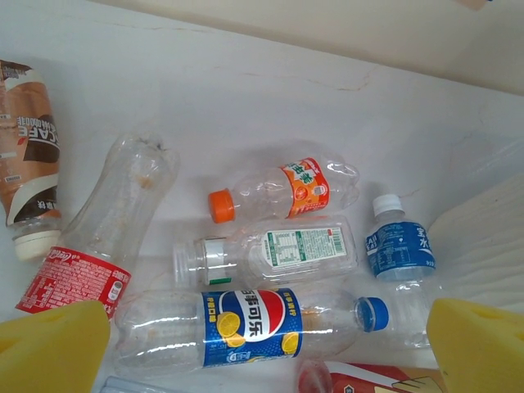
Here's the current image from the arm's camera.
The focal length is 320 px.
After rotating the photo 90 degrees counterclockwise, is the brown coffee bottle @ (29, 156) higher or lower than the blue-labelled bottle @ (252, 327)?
Lower

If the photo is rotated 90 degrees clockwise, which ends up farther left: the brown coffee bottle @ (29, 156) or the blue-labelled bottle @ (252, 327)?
The blue-labelled bottle

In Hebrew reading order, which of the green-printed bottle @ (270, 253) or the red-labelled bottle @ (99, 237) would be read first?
The green-printed bottle

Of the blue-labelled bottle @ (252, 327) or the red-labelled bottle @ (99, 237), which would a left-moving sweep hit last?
The red-labelled bottle

